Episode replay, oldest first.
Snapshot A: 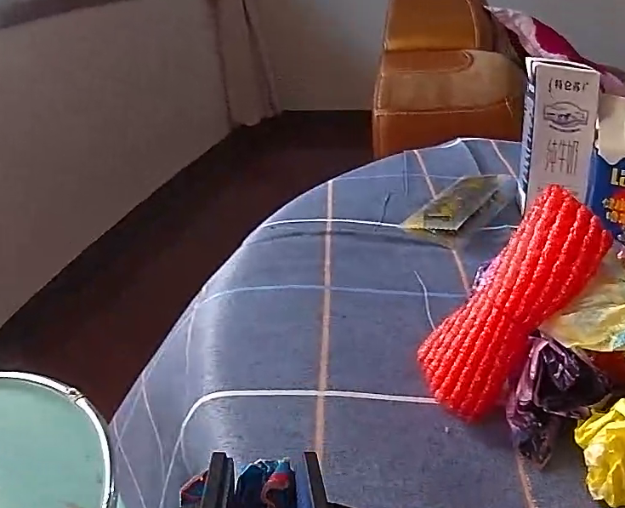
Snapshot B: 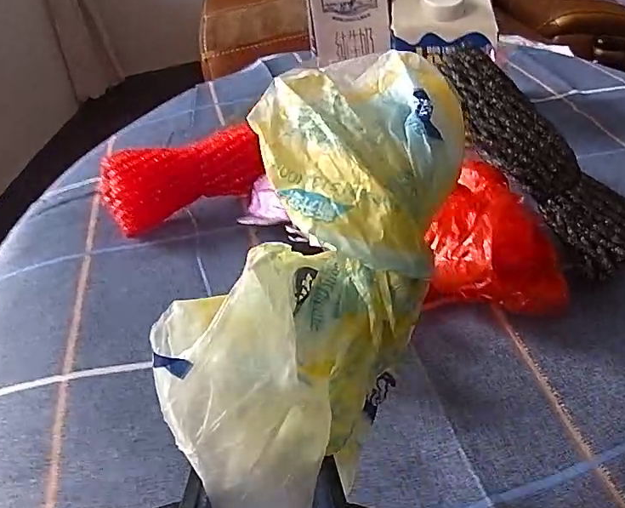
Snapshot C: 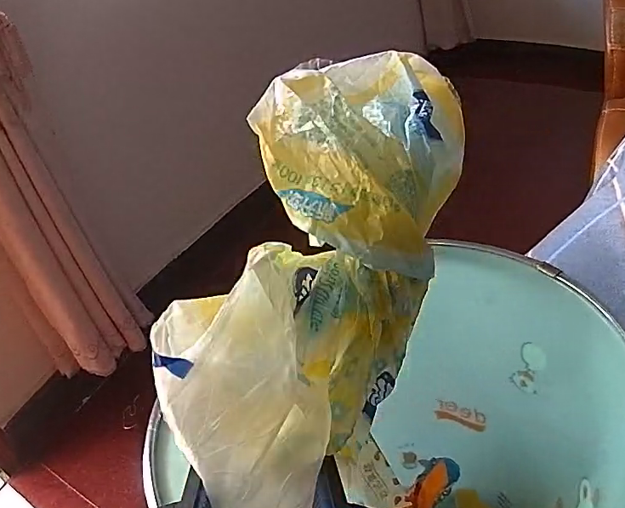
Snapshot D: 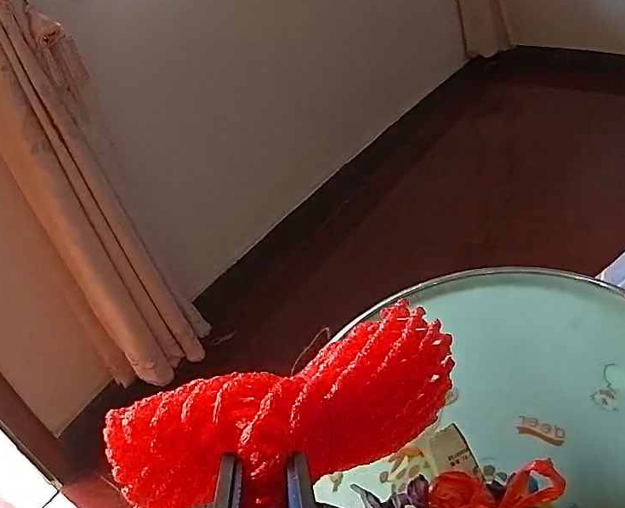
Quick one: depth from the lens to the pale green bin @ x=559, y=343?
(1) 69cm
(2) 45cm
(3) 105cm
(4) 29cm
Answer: (4) 29cm
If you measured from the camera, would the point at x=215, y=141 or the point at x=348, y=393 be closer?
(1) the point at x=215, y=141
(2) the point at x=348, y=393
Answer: (2) the point at x=348, y=393
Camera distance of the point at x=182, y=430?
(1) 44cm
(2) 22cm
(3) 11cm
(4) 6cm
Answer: (3) 11cm
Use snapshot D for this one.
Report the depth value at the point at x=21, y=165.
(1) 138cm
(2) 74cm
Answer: (2) 74cm
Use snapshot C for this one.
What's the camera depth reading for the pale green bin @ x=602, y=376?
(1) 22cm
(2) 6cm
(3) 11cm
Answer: (1) 22cm
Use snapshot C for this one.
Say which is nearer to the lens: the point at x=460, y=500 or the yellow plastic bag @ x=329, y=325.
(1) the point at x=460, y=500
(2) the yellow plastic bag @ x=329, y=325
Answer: (2) the yellow plastic bag @ x=329, y=325
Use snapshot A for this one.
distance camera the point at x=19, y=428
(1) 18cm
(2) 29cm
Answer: (2) 29cm
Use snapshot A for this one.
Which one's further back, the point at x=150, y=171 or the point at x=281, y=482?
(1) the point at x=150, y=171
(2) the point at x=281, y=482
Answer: (1) the point at x=150, y=171
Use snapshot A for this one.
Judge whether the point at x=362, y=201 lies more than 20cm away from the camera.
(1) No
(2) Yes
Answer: (2) Yes
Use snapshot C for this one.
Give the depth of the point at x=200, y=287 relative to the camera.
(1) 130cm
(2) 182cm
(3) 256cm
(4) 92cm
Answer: (1) 130cm
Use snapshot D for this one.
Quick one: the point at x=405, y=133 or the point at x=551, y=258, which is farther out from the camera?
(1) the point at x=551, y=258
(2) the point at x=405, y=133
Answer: (2) the point at x=405, y=133
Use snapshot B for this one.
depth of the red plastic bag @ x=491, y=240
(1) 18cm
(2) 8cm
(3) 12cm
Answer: (1) 18cm
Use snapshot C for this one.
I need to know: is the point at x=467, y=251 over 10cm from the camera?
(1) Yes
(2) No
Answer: (1) Yes
